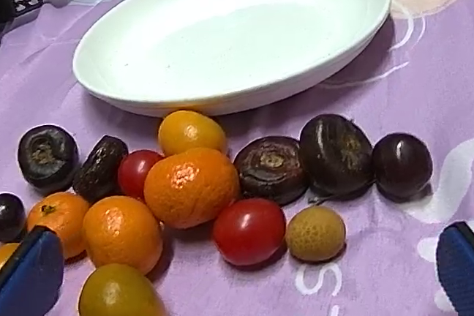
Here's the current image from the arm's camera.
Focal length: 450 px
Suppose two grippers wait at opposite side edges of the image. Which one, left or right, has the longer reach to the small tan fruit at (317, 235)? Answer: left
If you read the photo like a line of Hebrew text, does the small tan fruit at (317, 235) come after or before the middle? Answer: before
